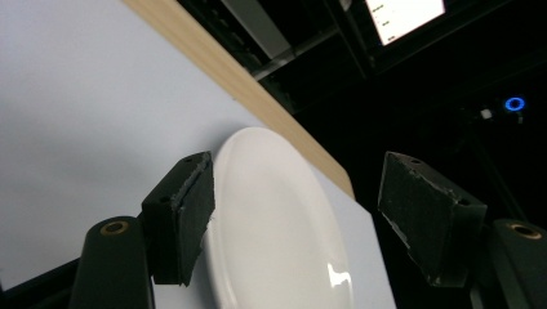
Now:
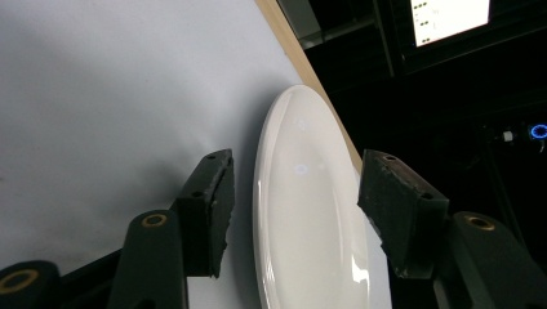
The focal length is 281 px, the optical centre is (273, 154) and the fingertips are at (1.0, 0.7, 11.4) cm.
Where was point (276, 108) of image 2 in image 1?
[223, 152]
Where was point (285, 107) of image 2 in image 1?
[230, 151]
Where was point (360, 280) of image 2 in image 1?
[340, 282]
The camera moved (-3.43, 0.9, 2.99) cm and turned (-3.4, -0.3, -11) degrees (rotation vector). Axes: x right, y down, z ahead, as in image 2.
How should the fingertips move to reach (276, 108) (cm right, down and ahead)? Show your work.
Match in image 1: (223, 152)
Lens distortion: small
Without the rotation = (223, 152) rotated by (3.4, 0.3, 11) degrees = (227, 126)
Parallax in x = 227 - 276 = -49 px
Pixels from centre = 227 - 273 = -46 px
Depth = (focal length · move right - pixels from centre · move ahead) / parallax = (281 · (-3.43) - (-46) · 2.99) / (-49) = (-963.83 - (-137.54)) / (-49) = -826.29 / (-49) = 16.9 cm
Right of the camera = (x - centre x) · depth / focal length = (276 - 273) · 16.9 / 281 = 0.2 cm
Down from the camera = (y - centre y) · depth / focal length = (108 - 154) · 16.9 / 281 = -2.8 cm
Offset = (right, down, depth) - fingertips = (0.2, -2.8, 16.9) - (1.0, 0.7, 11.4) = (-0.8, -3.5, 5.5) cm
Between the fingers? no
